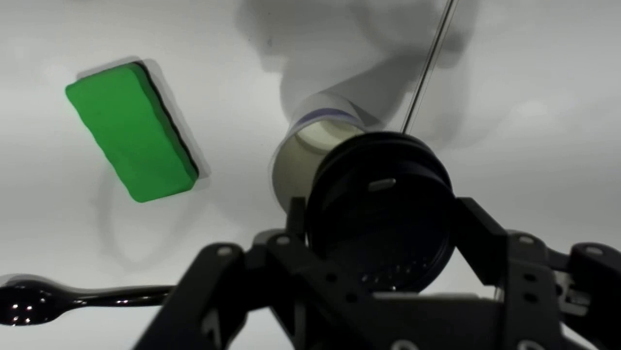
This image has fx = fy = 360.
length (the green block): 10.3 centimetres.
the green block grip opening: 5.6 centimetres.
